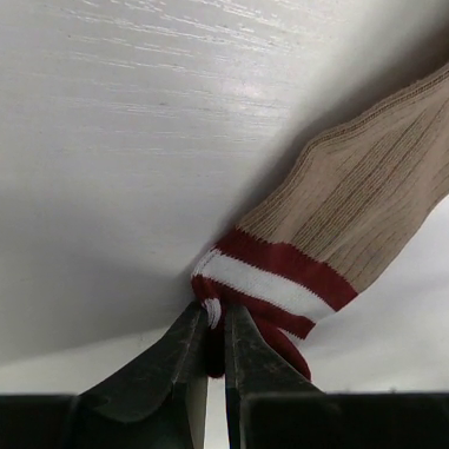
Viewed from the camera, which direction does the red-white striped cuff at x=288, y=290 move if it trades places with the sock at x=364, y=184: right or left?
Right
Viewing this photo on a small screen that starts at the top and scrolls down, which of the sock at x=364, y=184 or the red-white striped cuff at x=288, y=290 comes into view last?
The red-white striped cuff
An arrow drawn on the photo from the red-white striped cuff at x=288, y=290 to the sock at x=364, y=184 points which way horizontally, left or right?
Right
